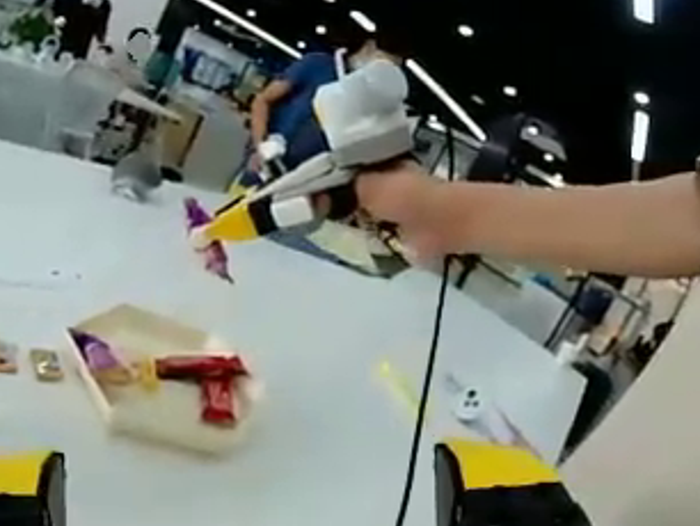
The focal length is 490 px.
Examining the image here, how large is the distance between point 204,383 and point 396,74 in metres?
0.36

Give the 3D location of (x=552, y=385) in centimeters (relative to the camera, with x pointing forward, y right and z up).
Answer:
(133.5, 61.8, -36.4)

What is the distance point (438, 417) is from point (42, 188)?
808 millimetres

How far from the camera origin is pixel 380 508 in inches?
18.44

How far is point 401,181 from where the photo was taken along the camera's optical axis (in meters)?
0.37

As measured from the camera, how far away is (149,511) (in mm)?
315

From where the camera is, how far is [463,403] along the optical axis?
0.80 metres

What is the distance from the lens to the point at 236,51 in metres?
5.10

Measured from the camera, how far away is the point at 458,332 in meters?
1.34

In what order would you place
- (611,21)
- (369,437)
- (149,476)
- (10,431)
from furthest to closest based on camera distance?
(611,21), (369,437), (149,476), (10,431)

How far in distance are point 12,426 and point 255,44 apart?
5.59m

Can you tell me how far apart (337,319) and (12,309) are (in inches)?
24.34

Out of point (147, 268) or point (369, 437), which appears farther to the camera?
point (147, 268)

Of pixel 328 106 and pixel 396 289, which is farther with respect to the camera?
pixel 396 289

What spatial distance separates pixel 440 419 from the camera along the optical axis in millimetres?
755

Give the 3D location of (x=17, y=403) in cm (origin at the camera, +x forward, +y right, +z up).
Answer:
(32.3, -26.9, -12.6)

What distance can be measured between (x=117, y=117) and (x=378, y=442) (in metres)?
3.66

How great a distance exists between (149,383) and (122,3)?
5258mm

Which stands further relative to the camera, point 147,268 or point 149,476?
point 147,268

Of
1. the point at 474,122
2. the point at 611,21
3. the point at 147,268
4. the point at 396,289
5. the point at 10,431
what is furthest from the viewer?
the point at 474,122

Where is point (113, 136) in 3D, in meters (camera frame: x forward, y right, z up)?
(3.435, -1.862, 1.012)

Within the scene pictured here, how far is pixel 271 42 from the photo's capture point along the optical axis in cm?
517.5

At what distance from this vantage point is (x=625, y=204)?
313 millimetres
